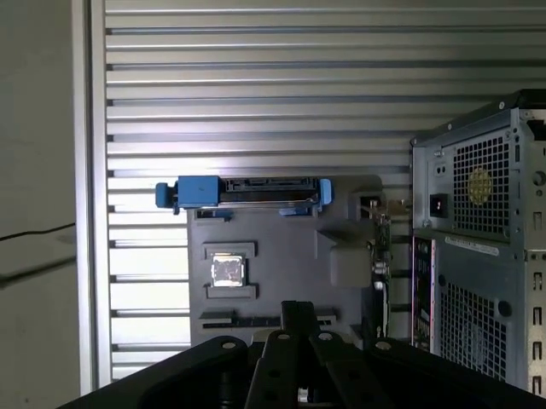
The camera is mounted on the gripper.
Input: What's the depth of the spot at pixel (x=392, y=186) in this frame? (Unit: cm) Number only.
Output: 38.0
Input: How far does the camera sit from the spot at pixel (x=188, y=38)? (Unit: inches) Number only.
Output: 14.8
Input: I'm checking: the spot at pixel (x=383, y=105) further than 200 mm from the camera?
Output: yes
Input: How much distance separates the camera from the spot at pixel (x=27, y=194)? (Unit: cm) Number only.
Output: 118.1
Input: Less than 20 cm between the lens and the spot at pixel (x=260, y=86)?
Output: no
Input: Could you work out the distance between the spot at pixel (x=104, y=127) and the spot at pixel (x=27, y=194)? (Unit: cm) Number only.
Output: 105.4
